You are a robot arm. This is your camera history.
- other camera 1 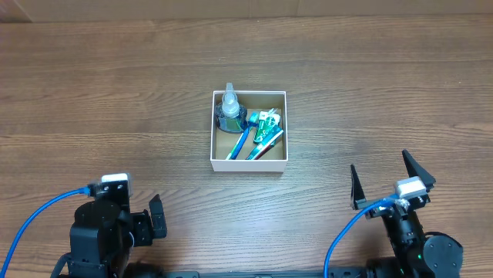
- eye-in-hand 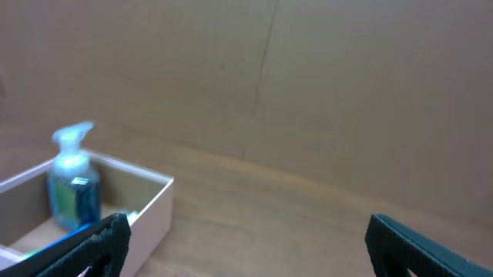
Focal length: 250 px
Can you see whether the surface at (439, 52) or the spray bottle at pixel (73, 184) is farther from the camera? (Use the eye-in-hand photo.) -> the surface at (439, 52)
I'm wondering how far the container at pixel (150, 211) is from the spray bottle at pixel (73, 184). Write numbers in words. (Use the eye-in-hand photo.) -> five inches
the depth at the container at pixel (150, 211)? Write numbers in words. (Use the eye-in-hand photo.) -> fourteen inches
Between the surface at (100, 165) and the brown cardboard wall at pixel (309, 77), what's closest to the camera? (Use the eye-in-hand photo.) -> the surface at (100, 165)
